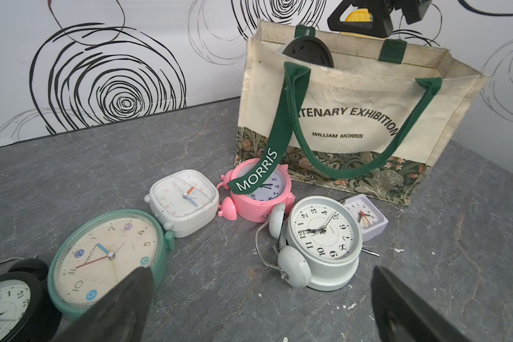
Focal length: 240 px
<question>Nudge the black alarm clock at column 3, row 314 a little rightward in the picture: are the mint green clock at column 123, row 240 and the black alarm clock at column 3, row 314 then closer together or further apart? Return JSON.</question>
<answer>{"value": "closer together"}</answer>
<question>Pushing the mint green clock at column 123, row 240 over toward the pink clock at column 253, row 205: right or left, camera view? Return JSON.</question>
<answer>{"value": "right"}</answer>
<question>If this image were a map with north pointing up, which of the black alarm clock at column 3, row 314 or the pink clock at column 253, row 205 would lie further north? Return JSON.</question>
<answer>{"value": "the pink clock"}</answer>
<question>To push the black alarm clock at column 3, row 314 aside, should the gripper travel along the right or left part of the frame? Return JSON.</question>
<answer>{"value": "left"}</answer>
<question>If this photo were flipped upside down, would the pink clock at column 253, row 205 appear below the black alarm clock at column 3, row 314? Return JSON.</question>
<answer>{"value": "yes"}</answer>
